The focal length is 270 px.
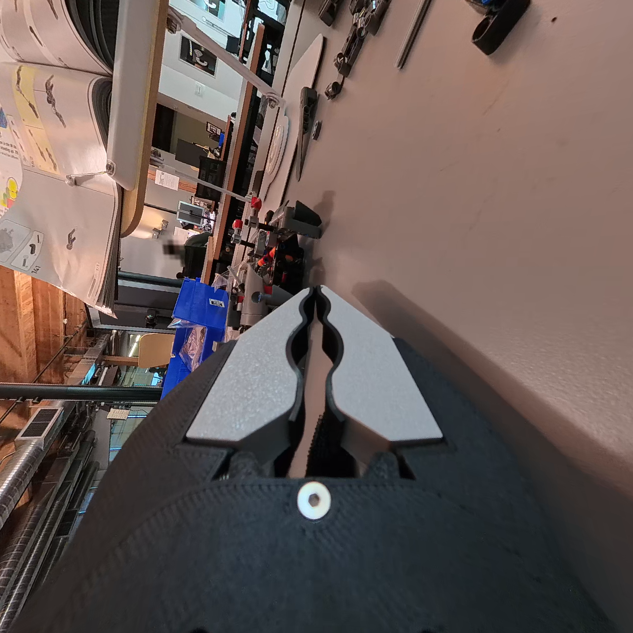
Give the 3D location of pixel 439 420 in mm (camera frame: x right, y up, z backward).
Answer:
(31, -26, -68)

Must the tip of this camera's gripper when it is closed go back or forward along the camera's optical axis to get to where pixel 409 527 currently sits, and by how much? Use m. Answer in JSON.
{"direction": "back", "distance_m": 0.106}

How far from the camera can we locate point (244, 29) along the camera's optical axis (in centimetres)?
350.4

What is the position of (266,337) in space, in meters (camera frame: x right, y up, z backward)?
(-0.018, -0.008, -0.096)

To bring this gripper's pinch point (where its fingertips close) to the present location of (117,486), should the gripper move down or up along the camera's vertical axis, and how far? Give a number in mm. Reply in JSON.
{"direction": "down", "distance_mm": 51}

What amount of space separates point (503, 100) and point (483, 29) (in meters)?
0.029

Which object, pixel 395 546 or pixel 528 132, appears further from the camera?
pixel 528 132

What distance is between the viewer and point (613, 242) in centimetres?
6.0

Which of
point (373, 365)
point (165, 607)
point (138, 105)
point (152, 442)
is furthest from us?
point (138, 105)

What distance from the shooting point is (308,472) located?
0.155m

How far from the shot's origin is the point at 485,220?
0.089m

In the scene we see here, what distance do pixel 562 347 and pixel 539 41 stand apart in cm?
9.4

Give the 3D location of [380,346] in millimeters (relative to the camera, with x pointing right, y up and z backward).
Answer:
(22, -11, -92)

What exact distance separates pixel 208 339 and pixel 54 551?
724.9cm

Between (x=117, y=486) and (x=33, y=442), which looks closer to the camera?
(x=117, y=486)

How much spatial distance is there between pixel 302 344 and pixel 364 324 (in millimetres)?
26

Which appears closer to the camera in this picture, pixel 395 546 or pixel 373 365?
pixel 395 546

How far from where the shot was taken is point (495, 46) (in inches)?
3.69

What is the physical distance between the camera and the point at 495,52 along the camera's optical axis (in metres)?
0.095

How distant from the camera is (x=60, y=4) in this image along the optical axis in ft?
0.727

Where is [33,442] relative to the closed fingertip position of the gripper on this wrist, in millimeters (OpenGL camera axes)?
(-4290, -1929, -3878)

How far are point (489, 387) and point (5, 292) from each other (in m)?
5.786

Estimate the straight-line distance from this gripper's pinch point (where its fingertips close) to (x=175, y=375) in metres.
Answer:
0.583

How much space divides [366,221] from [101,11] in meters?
0.325

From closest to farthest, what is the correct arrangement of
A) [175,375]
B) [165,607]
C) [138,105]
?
[165,607]
[138,105]
[175,375]

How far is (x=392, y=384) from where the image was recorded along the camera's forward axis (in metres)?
0.078

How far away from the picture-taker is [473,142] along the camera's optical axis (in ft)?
0.320
